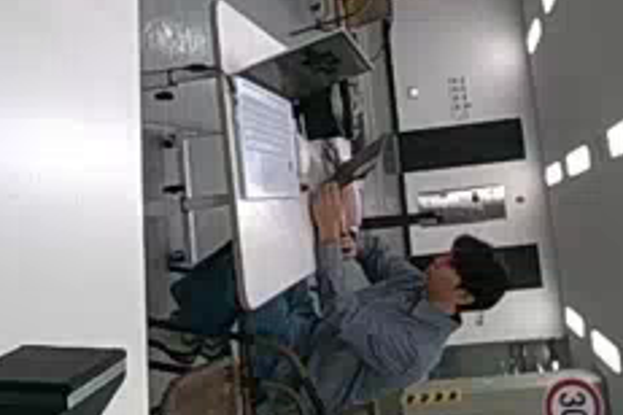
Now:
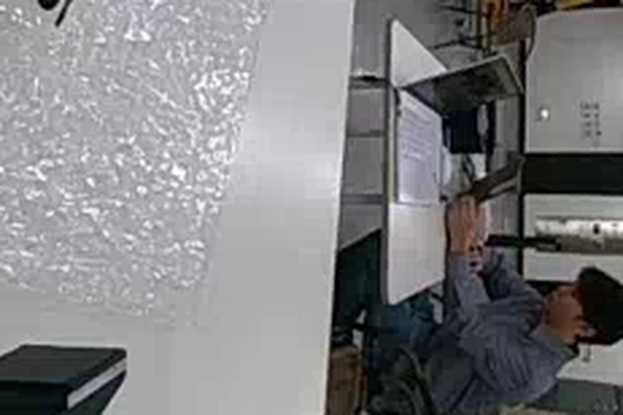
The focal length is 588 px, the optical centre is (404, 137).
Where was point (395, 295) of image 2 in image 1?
[255, 298]
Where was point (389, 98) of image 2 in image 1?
[223, 86]
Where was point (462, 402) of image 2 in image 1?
[352, 394]
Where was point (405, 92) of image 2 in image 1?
[241, 79]
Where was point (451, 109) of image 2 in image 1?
[302, 92]
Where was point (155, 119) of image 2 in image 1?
out of view
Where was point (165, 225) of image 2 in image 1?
out of view
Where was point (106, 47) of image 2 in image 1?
out of view
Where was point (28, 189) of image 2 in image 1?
out of view
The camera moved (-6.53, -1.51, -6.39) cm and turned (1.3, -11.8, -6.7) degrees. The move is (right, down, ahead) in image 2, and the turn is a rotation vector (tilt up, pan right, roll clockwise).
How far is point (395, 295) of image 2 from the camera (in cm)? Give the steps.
Match in image 1: (255, 298)
Lens distortion: small
Without the rotation = (255, 298) rotated by (-1.3, 11.8, 6.7) degrees = (361, 296)
Parallax in x = 361 - 395 = -34 px
Pixels from centre = 361 - 404 = -43 px
Depth = (focal length * move right - pixels from centre * move ahead) / parallax = (588 * (-6.53) - (-43) * (-6.39)) / (-34) = (-3839.64 - 274.77) / (-34) = -4114.41 / (-34) = 121.0 cm
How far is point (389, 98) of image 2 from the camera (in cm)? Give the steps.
Match in image 1: (223, 86)
Lens distortion: small
Without the rotation = (223, 86) rotated by (-1.3, 11.8, 6.7) degrees = (355, 88)
Parallax in x = 355 - 389 = -34 px
Pixels from centre = 355 - 404 = -49 px
Depth = (focal length * move right - pixels from centre * move ahead) / parallax = (588 * (-6.53) - (-49) * (-6.39)) / (-34) = (-3839.64 - 313.11) / (-34) = -4152.75 / (-34) = 122.1 cm
